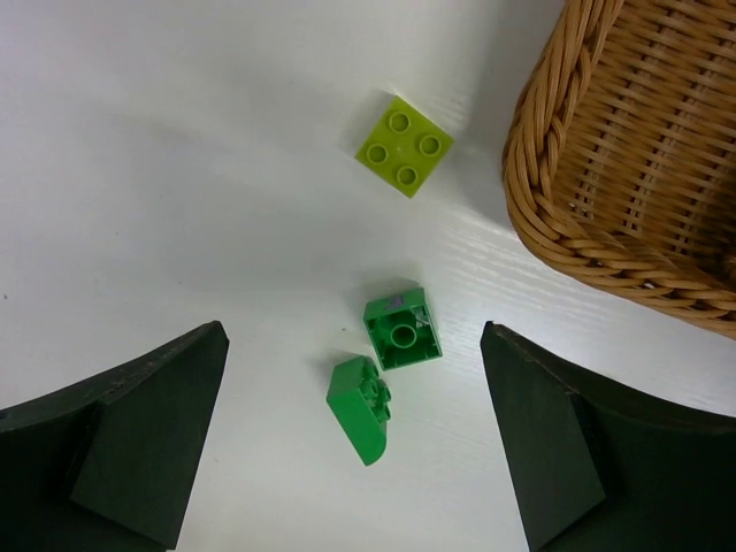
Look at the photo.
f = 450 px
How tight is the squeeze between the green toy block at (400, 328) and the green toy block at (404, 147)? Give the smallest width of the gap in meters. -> 0.049
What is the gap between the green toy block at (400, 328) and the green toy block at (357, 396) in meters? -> 0.009
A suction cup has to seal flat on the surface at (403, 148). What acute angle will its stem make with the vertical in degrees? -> 4
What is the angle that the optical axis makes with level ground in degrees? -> 69
